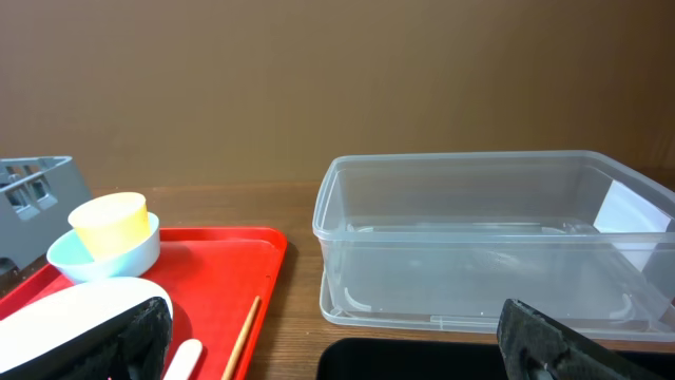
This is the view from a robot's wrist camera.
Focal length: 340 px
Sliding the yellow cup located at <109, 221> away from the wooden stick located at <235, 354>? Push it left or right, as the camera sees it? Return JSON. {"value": "left"}
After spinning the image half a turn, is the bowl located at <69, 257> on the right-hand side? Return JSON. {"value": "yes"}
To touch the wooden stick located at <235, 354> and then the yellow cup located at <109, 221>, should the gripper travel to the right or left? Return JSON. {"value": "left"}
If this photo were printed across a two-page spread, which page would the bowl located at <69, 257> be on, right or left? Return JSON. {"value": "left"}
